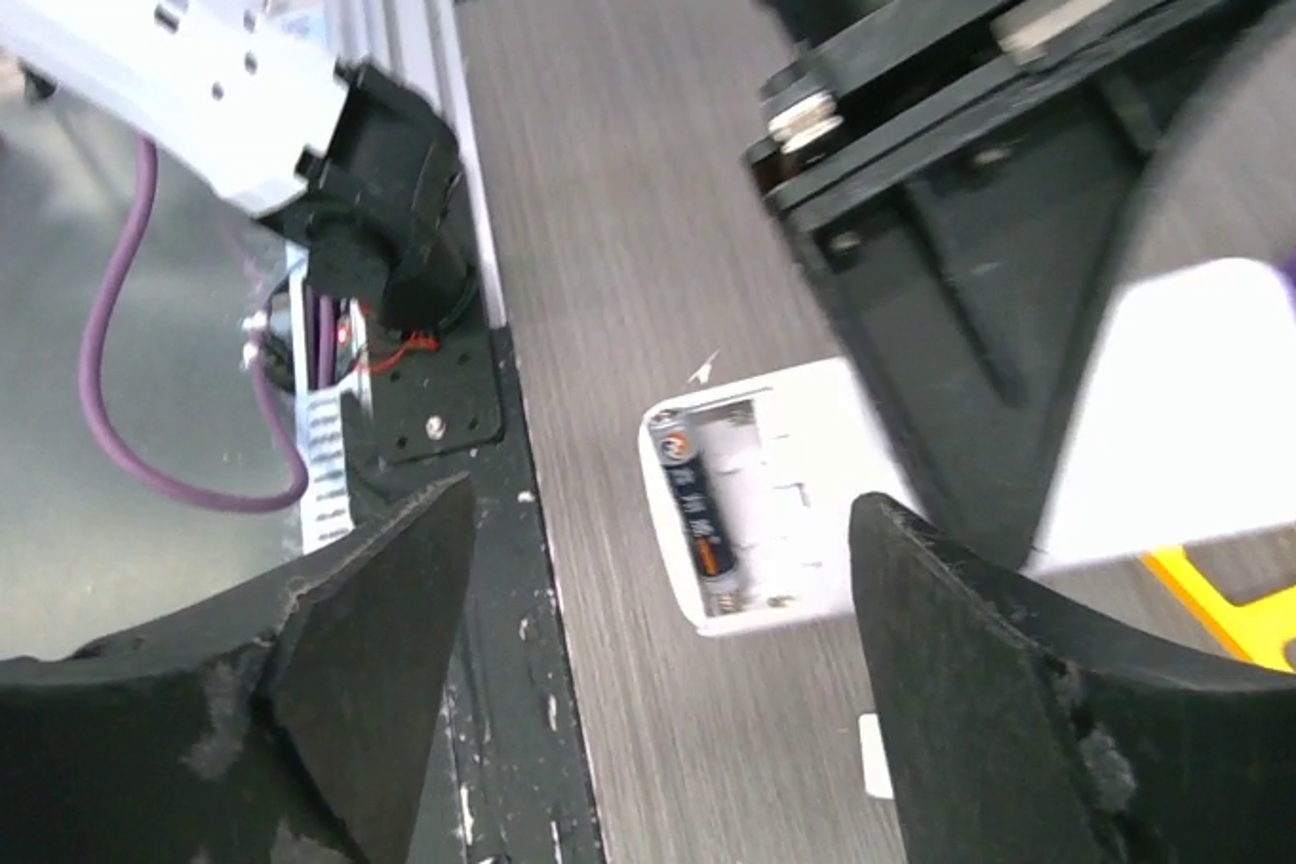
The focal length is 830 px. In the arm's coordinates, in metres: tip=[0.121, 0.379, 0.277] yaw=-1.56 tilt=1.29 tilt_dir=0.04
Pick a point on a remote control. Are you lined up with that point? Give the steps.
Remote control: at (777, 451)
Spot straight below the gripper: (676, 547)
Offset right in the picture: about 0.022 m
Offset up in the picture: about 0.018 m
Picture right, in the arm's axes = (cos(yaw), sin(yaw)) = (cos(-1.56), sin(-1.56)) = (0.011, -1.000)
Picture up, in the arm's axes = (-sin(yaw), cos(yaw)) = (1.000, 0.011)
Move = offset right * picture right + offset up * picture up = 0.022 * (0.011, -1.000) + 0.018 * (1.000, 0.011) = (0.018, -0.022) m
Goal = tip + move = (0.121, 0.379) + (0.018, -0.022) = (0.139, 0.357) m
Distance to move = sqrt(0.018^2 + (-0.022)^2) = 0.028 m
Lined up (within 0.02 m)? 0.028 >= 0.02, so no
